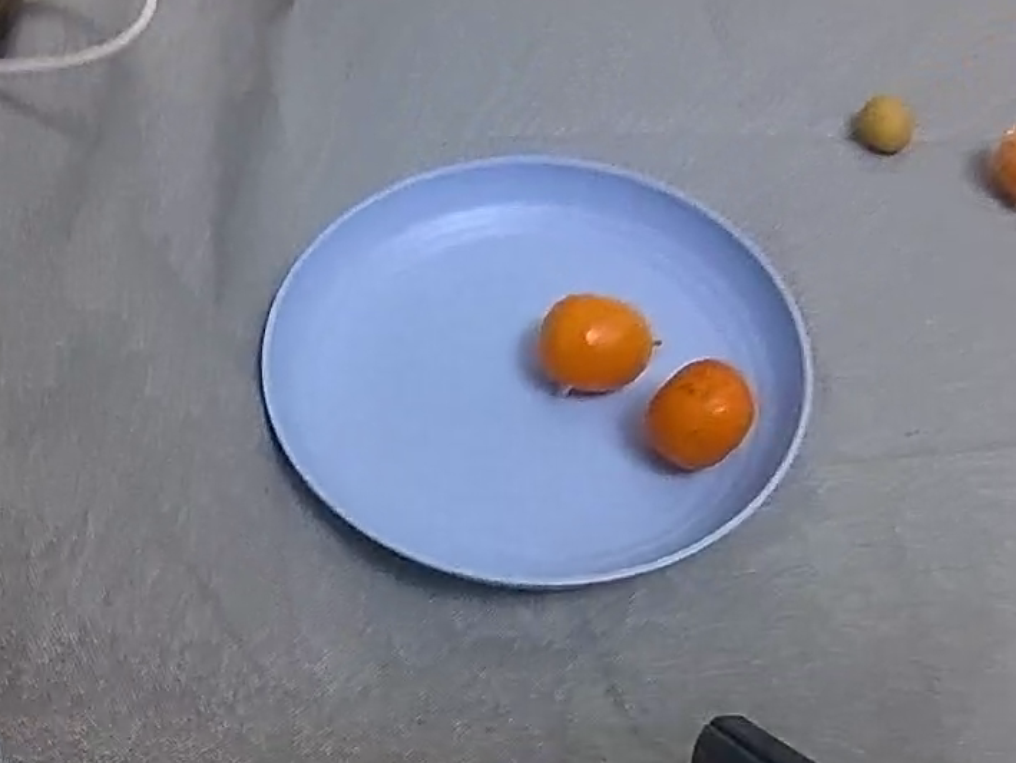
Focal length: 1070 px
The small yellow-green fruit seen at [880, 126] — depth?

0.448 metres.

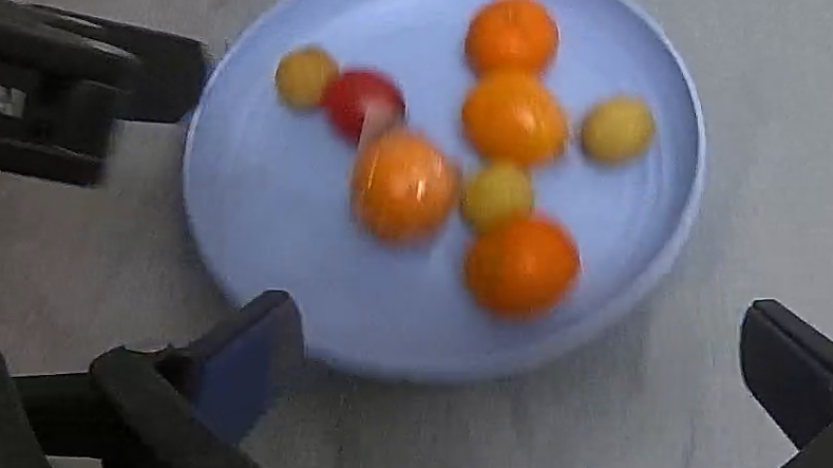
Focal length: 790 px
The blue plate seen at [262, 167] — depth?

0.305 metres.

